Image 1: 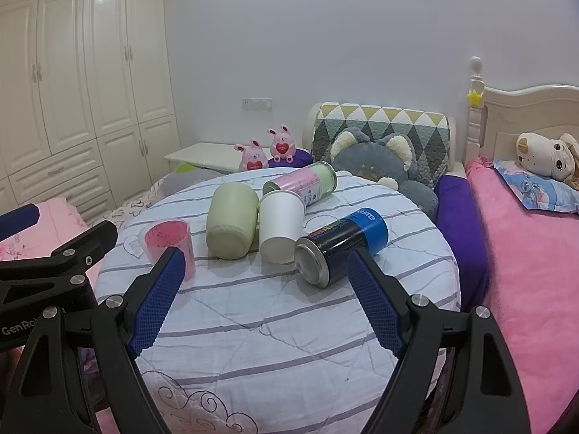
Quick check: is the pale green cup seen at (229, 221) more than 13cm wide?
No.
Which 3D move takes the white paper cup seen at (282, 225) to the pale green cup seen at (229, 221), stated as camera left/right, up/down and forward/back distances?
6.8cm left / 0.4cm up / 0.9cm forward.
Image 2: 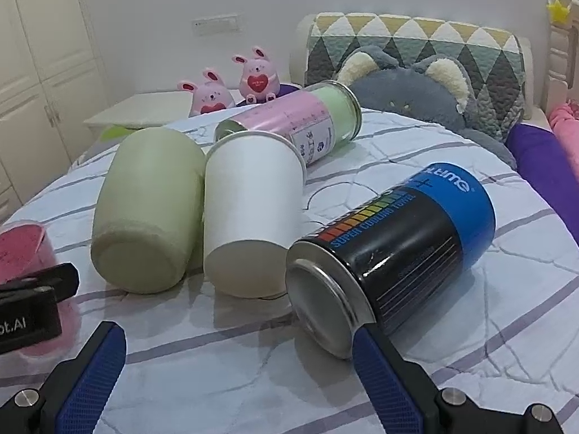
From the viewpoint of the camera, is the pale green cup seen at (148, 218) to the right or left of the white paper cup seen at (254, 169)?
Left.
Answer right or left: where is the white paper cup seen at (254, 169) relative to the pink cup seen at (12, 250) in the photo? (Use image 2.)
Right.
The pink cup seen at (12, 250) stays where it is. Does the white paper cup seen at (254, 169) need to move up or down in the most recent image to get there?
Down.
